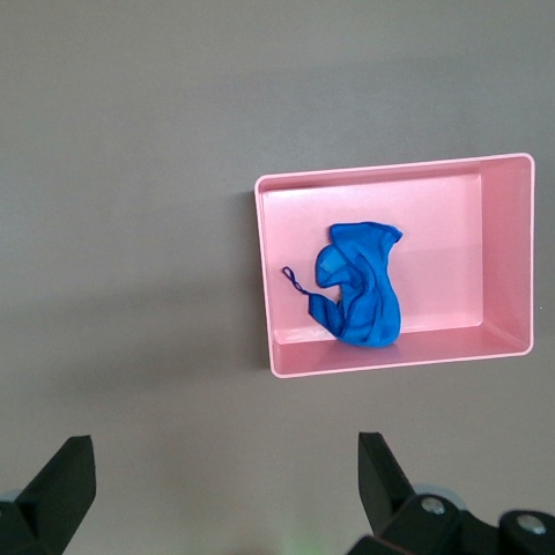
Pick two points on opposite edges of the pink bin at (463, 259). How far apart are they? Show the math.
Physical span ≈ 33.5 cm
Edge pixels: (264, 277), (532, 254)
Span in the image = √((532 − 264)² + (277 − 254)²) = 269 px
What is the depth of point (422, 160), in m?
0.601
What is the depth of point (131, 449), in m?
0.667
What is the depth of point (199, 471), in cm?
67.3
